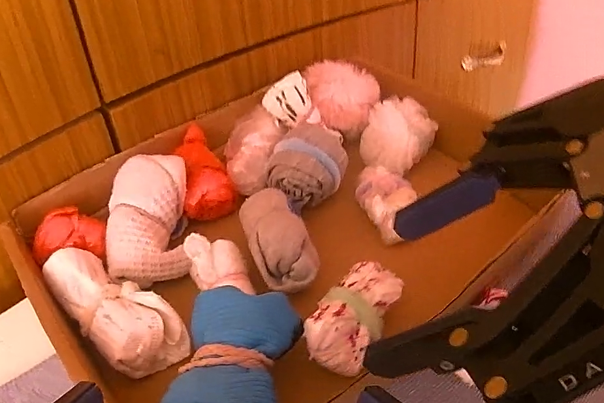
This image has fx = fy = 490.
Sliding the white knitted roll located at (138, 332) over to the pink pompom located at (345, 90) would move it in the image in this vertical direction: up.
In the frame, the cardboard box located at (446, 267) relative to the white knitted roll is on the right.
To reach the pink pompom, the white knitted roll would have to move horizontally in the image, toward the right.
the on-screen vertical direction for getting the white knitted roll to the cardboard box located at (446, 267) is up
